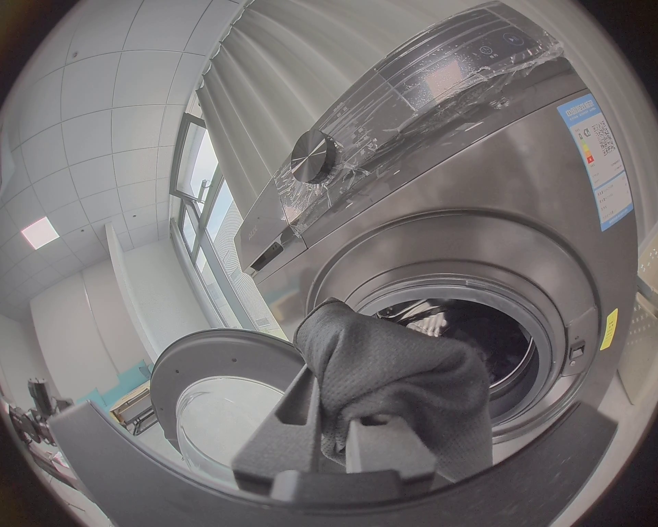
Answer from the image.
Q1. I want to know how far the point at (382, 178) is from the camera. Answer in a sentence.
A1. The point at (382, 178) appears at a camera distance of 15.8 cm.

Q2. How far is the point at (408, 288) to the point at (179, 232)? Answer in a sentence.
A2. From the point at (408, 288) to the point at (179, 232) it is 470.1 cm.

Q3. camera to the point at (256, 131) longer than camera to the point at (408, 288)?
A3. Yes.

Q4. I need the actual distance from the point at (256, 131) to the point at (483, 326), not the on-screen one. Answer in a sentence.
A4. The estimated distance from the point at (483, 326) to the point at (256, 131) is 134.2 cm.

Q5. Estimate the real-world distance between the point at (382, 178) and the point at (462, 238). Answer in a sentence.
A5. The straight-line distance between the point at (382, 178) and the point at (462, 238) is 9.5 cm.

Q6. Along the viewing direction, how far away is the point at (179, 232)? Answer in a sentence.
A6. The point at (179, 232) is at a depth of 326.7 cm.

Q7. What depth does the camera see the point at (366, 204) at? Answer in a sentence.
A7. The image puts the point at (366, 204) at a depth of 17.8 cm.

